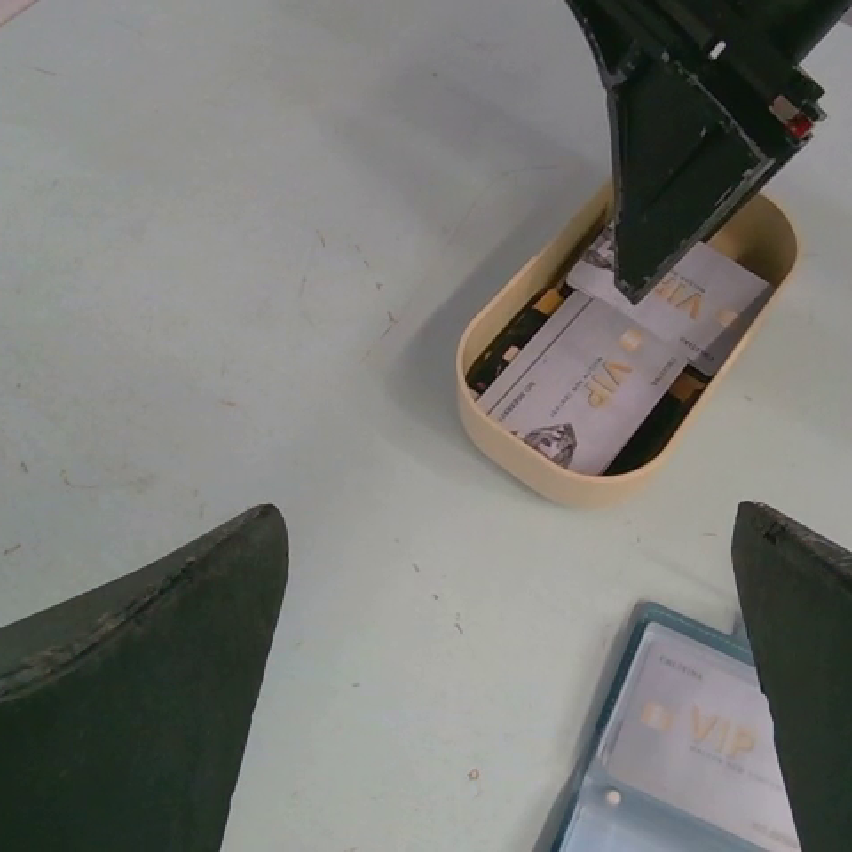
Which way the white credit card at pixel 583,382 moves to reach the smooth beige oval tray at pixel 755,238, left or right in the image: right.
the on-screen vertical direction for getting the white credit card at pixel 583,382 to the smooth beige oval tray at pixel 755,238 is up
